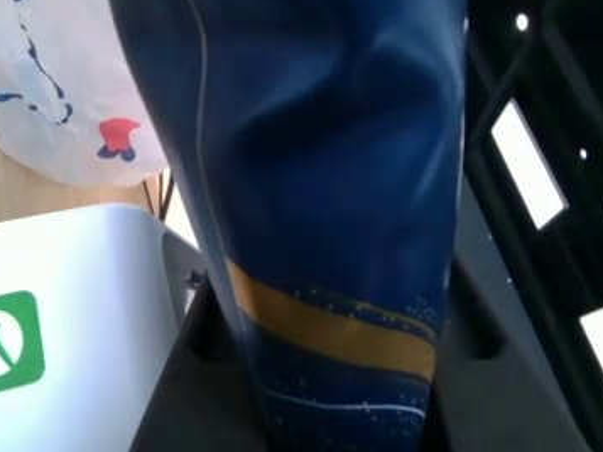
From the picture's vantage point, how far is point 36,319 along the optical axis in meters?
0.102

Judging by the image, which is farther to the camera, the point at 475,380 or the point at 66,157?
the point at 66,157

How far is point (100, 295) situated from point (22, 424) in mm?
26

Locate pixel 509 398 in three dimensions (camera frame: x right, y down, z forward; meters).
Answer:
(0.027, 0.023, 0.073)

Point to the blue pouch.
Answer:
[308, 132]

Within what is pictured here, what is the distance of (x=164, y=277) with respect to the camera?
0.390ft

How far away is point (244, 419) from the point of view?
0.071 metres

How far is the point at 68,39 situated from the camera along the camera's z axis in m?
0.156

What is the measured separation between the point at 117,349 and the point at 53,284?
1.8 cm

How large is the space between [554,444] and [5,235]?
0.332 ft

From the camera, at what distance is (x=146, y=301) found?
0.112 m

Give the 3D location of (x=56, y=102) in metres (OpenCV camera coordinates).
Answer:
(-0.080, -0.040, 0.175)

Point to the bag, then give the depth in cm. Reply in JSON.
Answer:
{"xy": [27, 31], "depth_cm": 15.2}

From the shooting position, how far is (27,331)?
0.101 m

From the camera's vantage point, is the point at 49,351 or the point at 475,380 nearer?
the point at 475,380

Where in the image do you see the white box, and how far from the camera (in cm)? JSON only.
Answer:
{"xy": [0, 368], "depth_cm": 9.8}

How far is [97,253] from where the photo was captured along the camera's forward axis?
0.109 metres

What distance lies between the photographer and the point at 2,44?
157 mm
